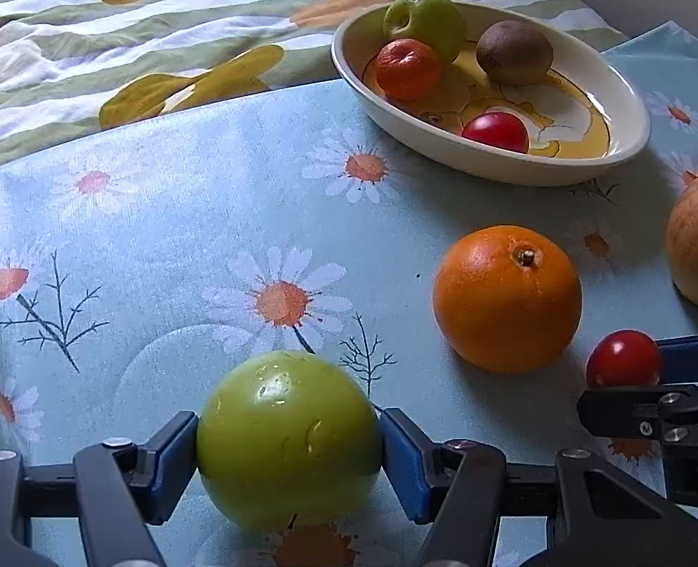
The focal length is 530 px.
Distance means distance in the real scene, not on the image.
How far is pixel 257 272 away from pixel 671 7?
1.099 meters

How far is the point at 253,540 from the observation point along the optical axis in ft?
0.506

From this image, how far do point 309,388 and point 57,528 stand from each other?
0.102 meters

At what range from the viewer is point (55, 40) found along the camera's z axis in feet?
2.352

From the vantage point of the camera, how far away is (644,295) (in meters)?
0.231

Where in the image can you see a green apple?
(290,439)

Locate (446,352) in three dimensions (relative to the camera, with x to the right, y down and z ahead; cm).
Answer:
(3.9, 2.7, 20.4)

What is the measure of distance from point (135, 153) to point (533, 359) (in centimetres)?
22.6

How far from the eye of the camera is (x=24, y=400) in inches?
6.83

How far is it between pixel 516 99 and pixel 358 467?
0.274m

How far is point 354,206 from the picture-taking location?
251 mm

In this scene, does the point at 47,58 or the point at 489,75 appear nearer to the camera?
the point at 489,75

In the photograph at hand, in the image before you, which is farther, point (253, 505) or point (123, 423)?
point (123, 423)

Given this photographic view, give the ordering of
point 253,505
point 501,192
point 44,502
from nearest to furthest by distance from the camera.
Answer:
point 44,502, point 253,505, point 501,192

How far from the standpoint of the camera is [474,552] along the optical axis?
0.219ft

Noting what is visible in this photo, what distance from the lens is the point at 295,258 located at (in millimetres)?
229

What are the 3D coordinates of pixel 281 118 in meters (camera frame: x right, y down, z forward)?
(-0.038, -0.096, 0.293)

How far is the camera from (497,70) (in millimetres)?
308
